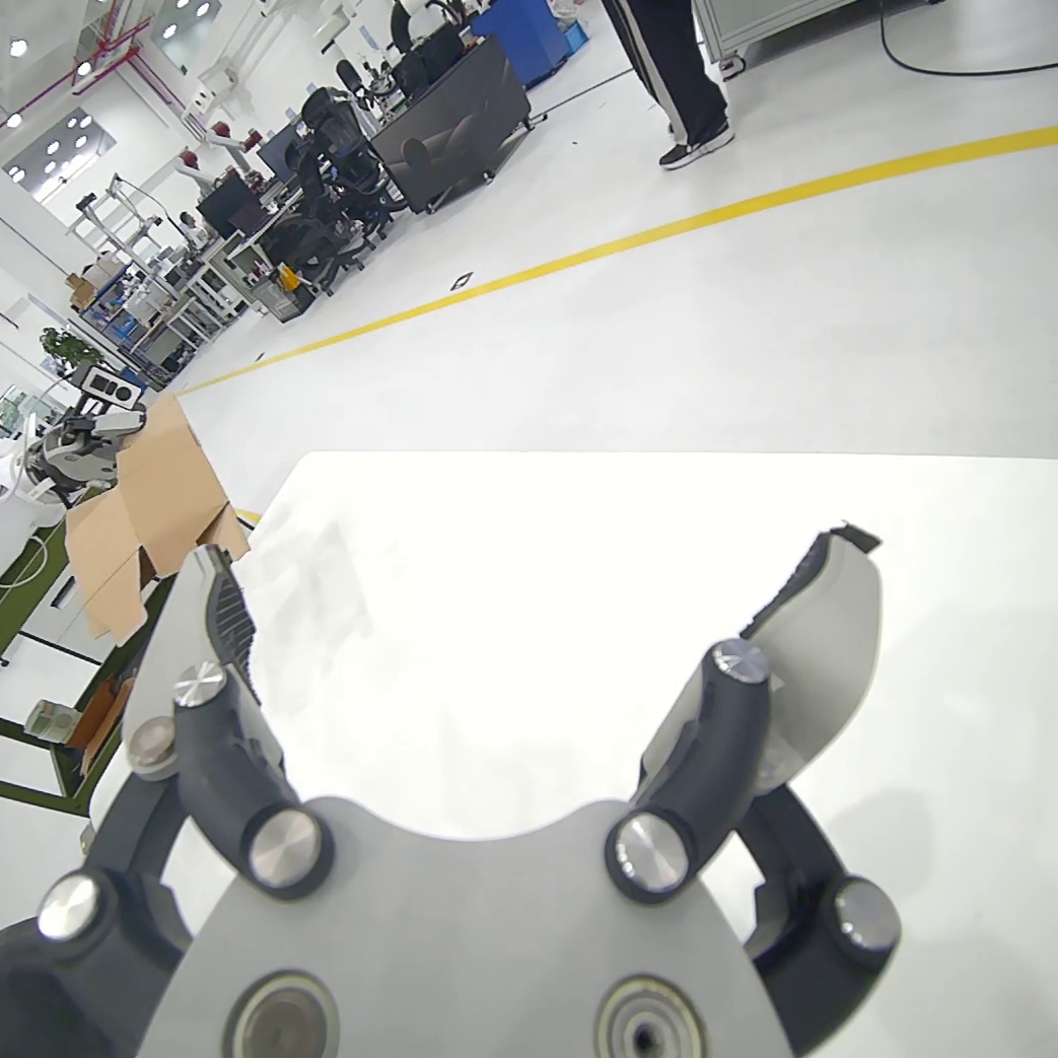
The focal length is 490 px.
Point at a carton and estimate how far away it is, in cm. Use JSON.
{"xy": [134, 534], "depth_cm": 41.6}
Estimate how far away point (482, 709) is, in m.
0.360
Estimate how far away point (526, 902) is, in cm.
5.2
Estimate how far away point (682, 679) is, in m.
0.289
